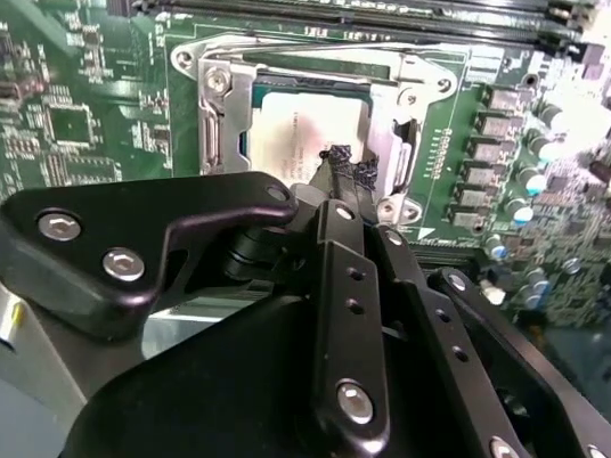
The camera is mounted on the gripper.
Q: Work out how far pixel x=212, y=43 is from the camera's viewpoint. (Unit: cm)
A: 15.4 centimeters
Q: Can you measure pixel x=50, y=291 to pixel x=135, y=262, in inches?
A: 0.5 inches
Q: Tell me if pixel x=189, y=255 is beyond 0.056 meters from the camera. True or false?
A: True
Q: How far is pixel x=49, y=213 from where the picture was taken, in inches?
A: 2.9 inches
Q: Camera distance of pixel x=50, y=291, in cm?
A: 6.8 centimeters
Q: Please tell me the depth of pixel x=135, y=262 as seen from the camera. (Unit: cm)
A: 7.3 centimeters
